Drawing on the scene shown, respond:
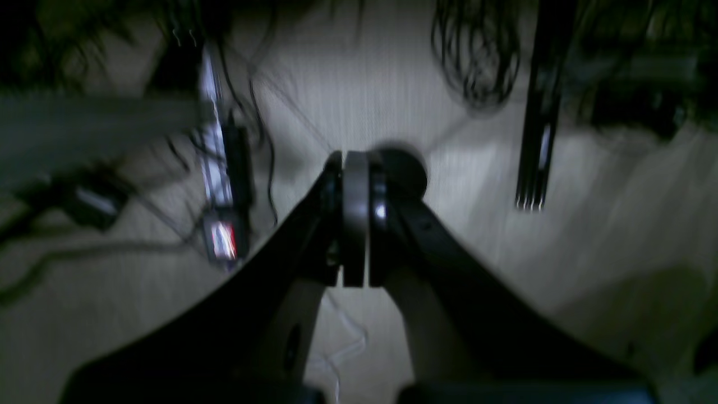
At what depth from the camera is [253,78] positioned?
753mm

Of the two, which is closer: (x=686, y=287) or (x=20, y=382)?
(x=20, y=382)

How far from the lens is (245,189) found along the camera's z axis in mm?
797

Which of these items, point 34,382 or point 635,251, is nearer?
point 34,382

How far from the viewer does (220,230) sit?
786mm

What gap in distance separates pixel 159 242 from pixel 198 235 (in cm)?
10.1

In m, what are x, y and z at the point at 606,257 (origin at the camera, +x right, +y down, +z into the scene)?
(0.965, 0.214, 1.193)

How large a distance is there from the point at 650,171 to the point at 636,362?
3.391 feet

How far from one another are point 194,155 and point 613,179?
134.5 centimetres

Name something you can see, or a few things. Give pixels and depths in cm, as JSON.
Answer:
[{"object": "power strip", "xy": [221, 235], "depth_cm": 79.0}]

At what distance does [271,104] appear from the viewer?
0.780m

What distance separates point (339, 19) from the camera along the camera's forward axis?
29.50 inches

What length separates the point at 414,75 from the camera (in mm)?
825

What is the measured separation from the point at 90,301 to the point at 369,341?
849 millimetres

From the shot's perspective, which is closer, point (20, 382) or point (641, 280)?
point (20, 382)

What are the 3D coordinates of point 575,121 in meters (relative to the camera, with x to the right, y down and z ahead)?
(0.682, -0.256, 0.966)

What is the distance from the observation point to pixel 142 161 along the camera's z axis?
76.3 cm

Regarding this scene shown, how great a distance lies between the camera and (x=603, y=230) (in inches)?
44.95
